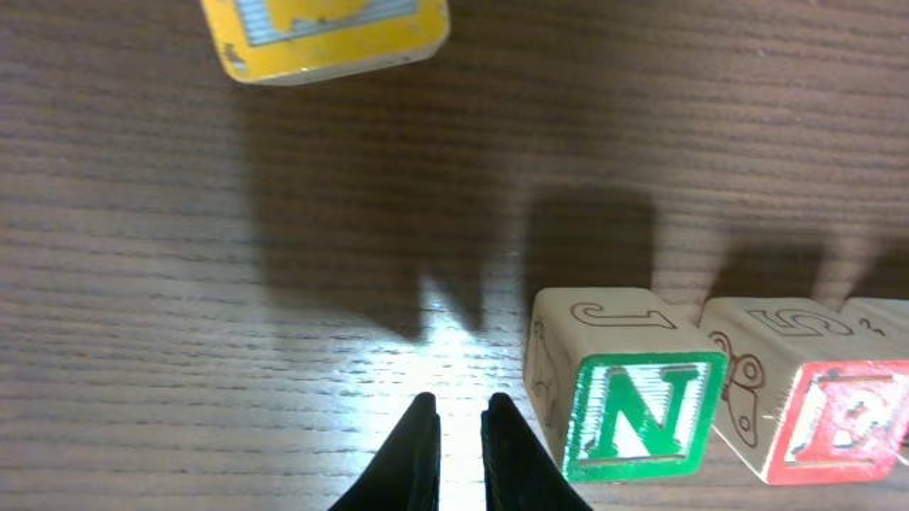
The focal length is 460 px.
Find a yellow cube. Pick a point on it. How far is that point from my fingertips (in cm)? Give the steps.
Where the fingertips would meet: pixel (453, 419), depth: about 9.5 cm
Yellow cube: pixel (289, 41), depth: about 6.0 cm
Ahead = object depth - fingertip depth = 6.0 - 9.5 = -3.5 cm
Right of the fingertips: about -2.1 cm
Down from the fingertips: about -6.2 cm
Distance = sqrt(ahead^2 + right^2 + down^2) = sqrt((-3.5)^2 + (-2.1)^2 + (-6.2)^2) = 7.4 cm
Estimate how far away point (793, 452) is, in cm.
9.4
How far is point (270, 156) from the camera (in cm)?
9.3
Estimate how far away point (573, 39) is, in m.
0.092
